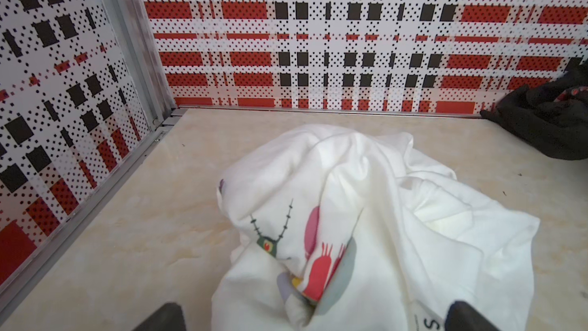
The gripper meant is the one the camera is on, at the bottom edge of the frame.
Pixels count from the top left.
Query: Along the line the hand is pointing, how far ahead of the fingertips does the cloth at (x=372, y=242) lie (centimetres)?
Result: 5.4 centimetres
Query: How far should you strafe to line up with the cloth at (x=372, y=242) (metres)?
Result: 0.034 metres right
